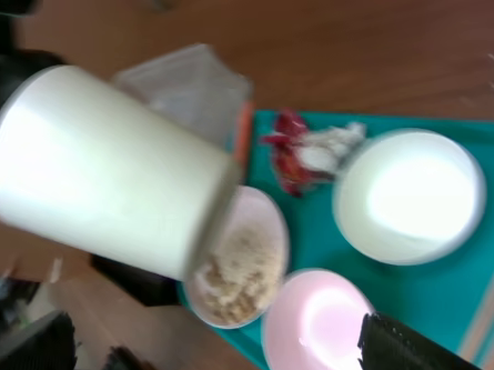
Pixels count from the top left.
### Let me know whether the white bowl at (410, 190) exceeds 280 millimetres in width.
nope

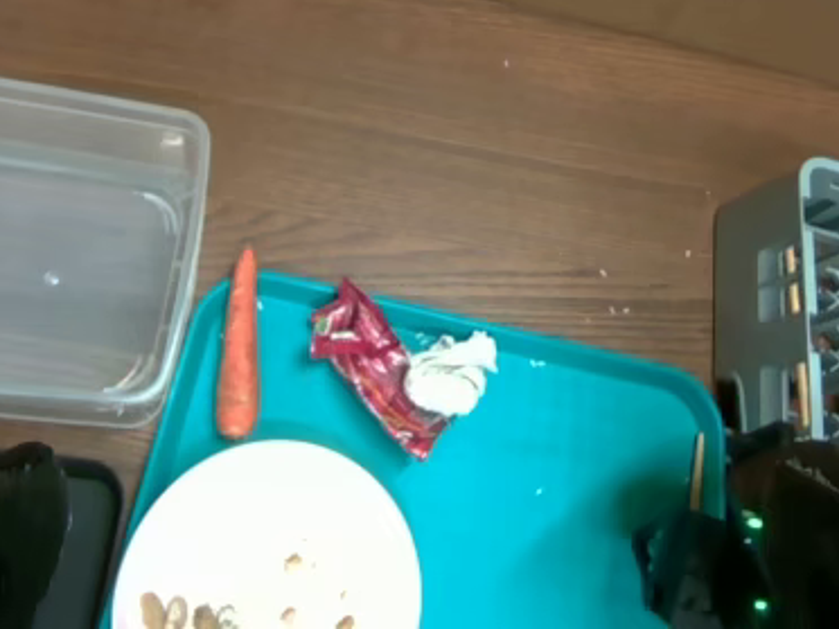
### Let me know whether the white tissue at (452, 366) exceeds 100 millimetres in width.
nope

